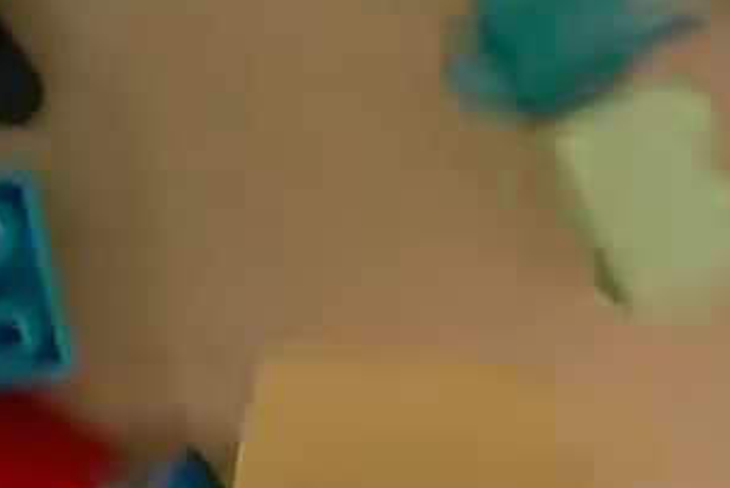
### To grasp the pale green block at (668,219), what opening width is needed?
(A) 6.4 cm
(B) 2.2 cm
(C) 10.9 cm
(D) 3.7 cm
(B)

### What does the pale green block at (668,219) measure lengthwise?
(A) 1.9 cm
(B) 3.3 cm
(B)

